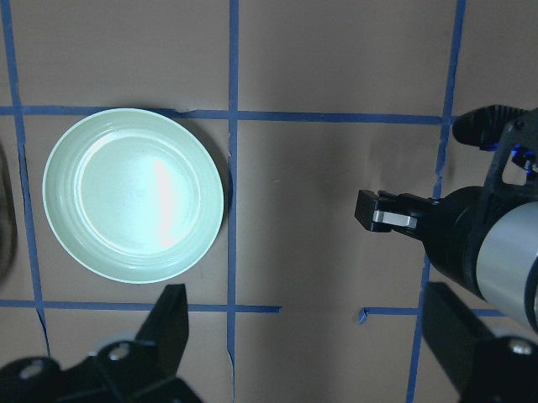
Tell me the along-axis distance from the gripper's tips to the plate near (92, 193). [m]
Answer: Around 0.282 m forward.
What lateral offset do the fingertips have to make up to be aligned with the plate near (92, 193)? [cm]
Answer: Probably 22.4 cm to the left.
